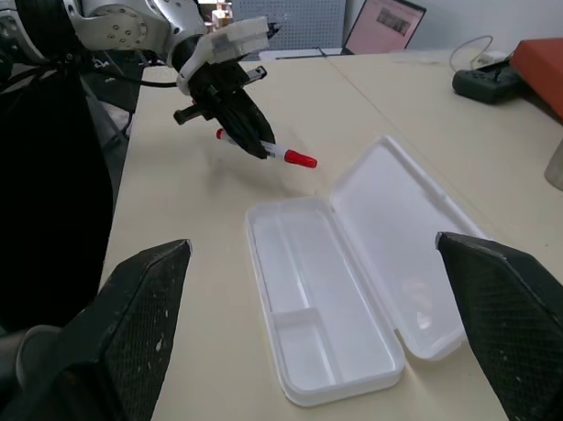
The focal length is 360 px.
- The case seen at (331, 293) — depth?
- 12.1in
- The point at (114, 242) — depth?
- 13.8in
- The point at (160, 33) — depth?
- 14.0in
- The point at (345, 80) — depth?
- 27.9in
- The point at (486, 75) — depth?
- 25.8in
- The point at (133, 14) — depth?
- 13.2in
